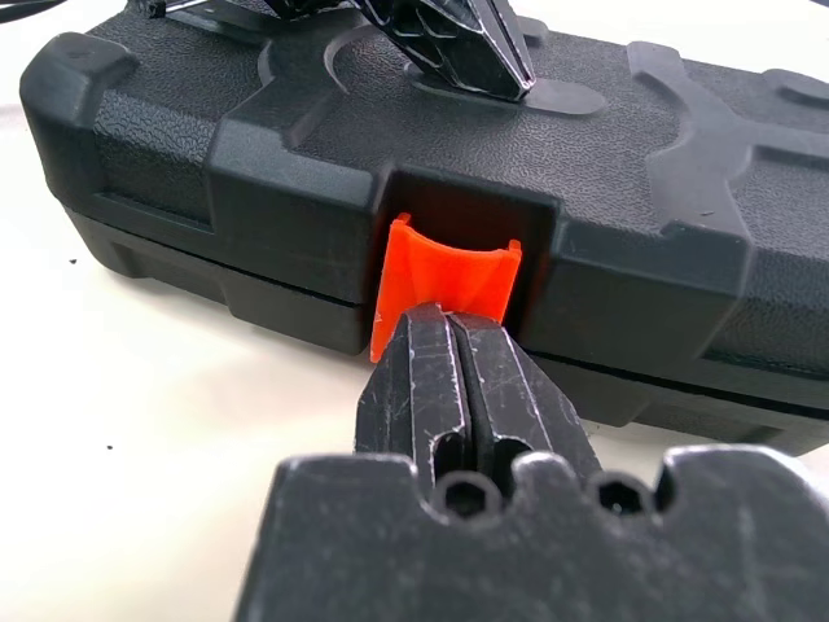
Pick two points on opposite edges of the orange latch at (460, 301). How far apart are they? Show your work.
Physical size ≈ 2.8 cm
Edges: (381, 286), (505, 310)
Apparent size = √((505 − 381)² + (310 − 286)²) = 126 px
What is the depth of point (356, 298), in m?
0.121
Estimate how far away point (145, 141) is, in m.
0.111
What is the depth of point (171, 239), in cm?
12.5
